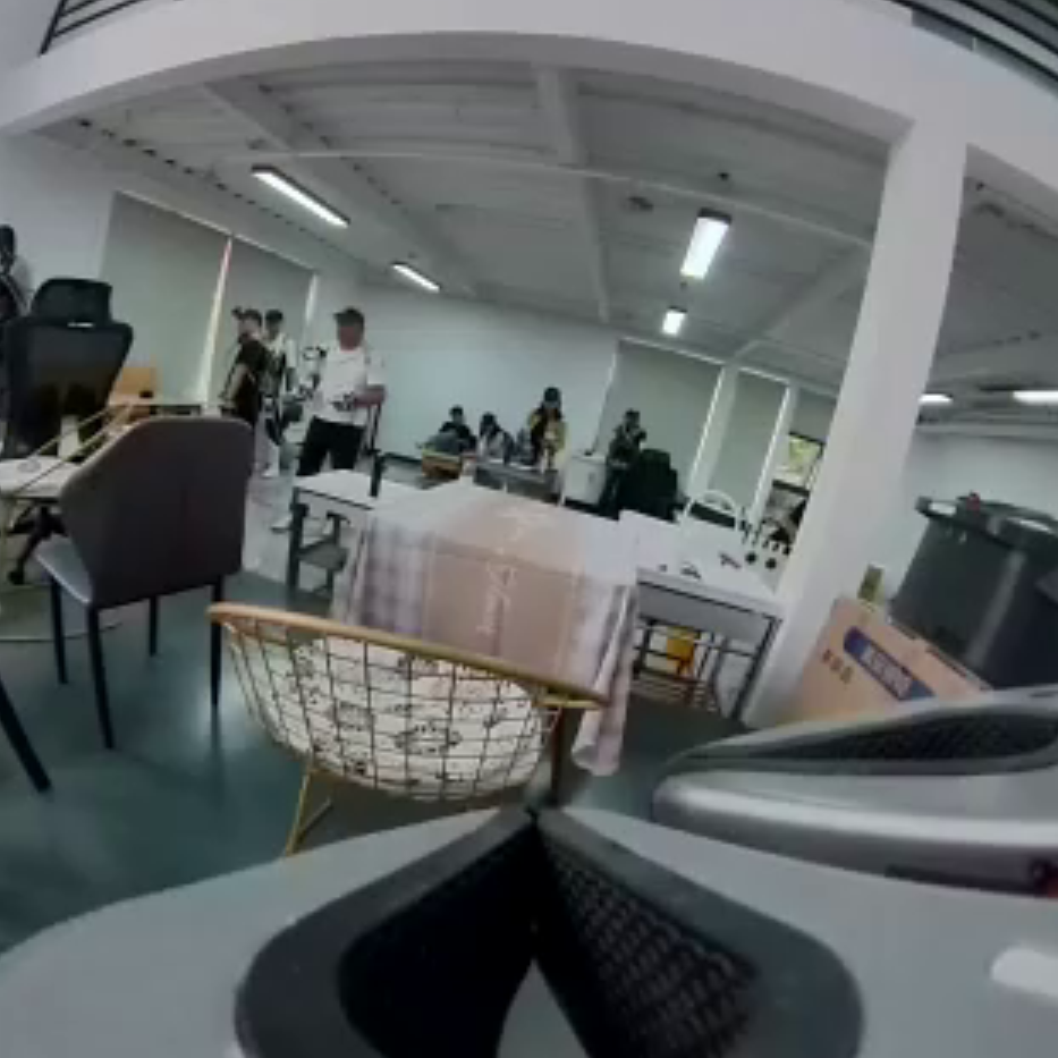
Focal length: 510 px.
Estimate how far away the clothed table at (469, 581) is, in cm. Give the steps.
True span ≈ 65.5 cm
Edges: (362, 527), (627, 660)
Span in pixels = √((627 - 362)² + (660 - 527)²) = 297 px
Depth = focal length · true span / span in pixels = 510 · 65.5 / 297 = 112.5 cm
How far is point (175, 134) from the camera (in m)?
2.72
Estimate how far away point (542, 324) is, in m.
5.09
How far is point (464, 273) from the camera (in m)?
4.99
